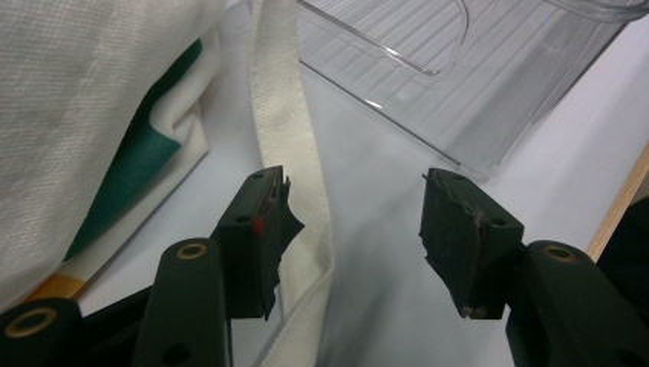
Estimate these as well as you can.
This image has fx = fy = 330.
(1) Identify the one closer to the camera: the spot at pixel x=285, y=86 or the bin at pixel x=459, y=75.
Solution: The spot at pixel x=285, y=86
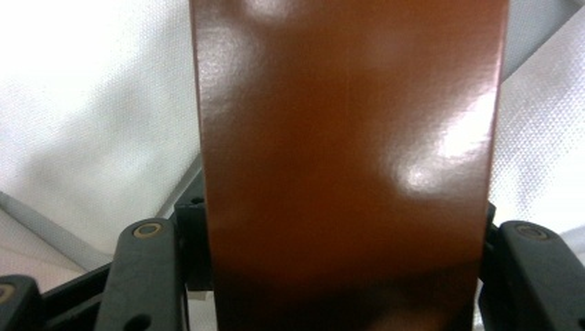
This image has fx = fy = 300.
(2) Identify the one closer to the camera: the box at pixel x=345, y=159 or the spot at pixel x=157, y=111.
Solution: The box at pixel x=345, y=159
